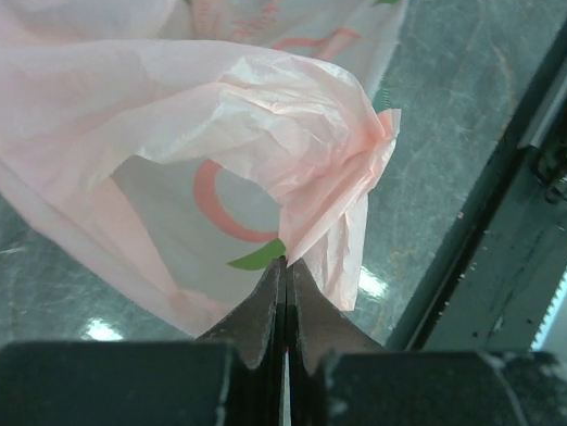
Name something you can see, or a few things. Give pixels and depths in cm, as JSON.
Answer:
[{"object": "bag", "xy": [264, 125], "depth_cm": 16.1}]

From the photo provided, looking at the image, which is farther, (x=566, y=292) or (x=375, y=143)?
(x=566, y=292)

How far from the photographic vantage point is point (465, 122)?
1.414 feet

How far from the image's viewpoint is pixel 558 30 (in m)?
0.48

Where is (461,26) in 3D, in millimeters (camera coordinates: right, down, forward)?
(185, -194, 437)

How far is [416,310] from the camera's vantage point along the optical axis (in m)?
0.41

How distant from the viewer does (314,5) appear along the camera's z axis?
1.211 feet

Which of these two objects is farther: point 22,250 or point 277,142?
point 22,250

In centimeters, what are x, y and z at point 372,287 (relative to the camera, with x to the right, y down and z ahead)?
(8.1, 6.8, 38.6)

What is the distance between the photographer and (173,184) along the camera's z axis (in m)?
0.35

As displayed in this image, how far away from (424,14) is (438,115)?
103 millimetres

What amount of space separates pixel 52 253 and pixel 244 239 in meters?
0.14

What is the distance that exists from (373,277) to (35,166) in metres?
0.28

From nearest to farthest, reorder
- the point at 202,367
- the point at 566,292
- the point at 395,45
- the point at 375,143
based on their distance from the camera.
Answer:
1. the point at 202,367
2. the point at 375,143
3. the point at 395,45
4. the point at 566,292

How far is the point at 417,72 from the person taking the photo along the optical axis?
416 mm

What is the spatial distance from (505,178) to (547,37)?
17.8 cm

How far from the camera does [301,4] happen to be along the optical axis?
0.36m

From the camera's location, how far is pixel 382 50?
0.40 metres
